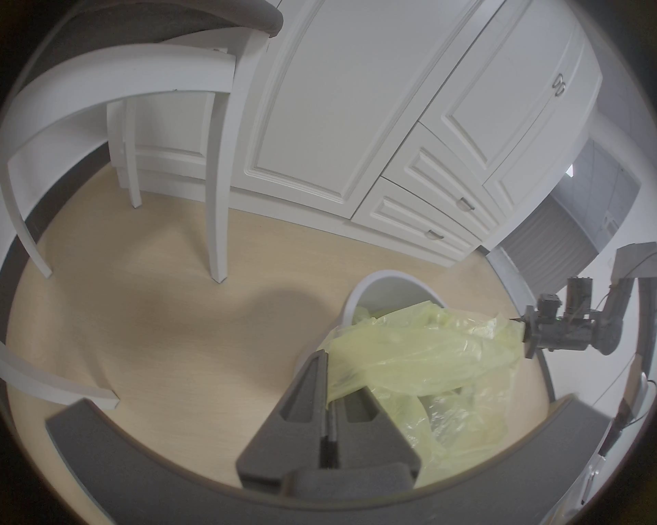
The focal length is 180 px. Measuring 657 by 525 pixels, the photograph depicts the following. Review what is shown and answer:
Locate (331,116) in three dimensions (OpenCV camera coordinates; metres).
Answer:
(0.008, -0.335, 0.331)

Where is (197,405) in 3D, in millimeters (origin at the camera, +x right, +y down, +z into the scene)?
(-214, 234, 199)

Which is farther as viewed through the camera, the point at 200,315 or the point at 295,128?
the point at 295,128

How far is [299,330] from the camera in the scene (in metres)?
0.37

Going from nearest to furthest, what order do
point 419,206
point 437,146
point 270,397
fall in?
point 270,397 < point 437,146 < point 419,206

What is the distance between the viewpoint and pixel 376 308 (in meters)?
0.28

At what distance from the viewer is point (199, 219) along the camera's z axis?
0.42 m

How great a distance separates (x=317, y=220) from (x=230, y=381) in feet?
1.65

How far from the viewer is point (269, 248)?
1.562ft

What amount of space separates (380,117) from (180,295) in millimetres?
594

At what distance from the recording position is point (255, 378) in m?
0.27

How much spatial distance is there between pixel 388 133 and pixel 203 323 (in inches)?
23.47

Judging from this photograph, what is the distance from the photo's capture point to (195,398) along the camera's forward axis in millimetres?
204

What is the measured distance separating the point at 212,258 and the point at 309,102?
38.3 centimetres

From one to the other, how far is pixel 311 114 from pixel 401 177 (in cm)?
30.8

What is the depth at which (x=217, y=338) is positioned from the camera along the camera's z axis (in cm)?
28.4

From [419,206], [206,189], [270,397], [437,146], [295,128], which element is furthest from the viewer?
[419,206]

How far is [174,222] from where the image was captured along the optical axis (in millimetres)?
377

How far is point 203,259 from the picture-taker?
36.4 centimetres

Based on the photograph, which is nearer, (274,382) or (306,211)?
(274,382)

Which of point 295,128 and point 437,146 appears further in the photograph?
point 437,146

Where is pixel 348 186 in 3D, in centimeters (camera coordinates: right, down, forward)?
(6.1, -22.3, 49.1)

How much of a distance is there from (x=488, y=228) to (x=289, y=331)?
1.01 metres
